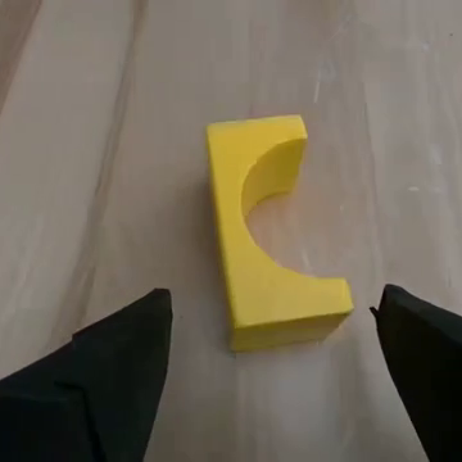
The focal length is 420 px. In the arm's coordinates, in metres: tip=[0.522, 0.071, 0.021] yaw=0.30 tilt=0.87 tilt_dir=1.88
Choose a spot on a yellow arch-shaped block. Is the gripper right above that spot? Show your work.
Yellow arch-shaped block: at (266, 293)
Spot straight below the gripper: (280, 303)
Offset right in the picture ≈ -0.003 m
Offset up in the picture ≈ -0.001 m
Picture right, in the arm's axes = (cos(yaw), sin(yaw)) = (cos(0.30), sin(0.30)) = (0.955, 0.296)
Picture up, in the arm's axes = (-sin(yaw), cos(yaw)) = (-0.296, 0.955)
Move = offset right · picture right + offset up · picture up = -0.003 · (0.955, 0.296) + (-0.001) · (-0.296, 0.955) = (-0.003, -0.002) m
New position = tip + move = (0.522, 0.071) + (-0.003, -0.002) = (0.519, 0.069) m
Distance to move = √((-0.003)² + (-0.002)²) = 0.004 m
Lined up (within 0.02 m)? 0.004 < 0.02, so yes
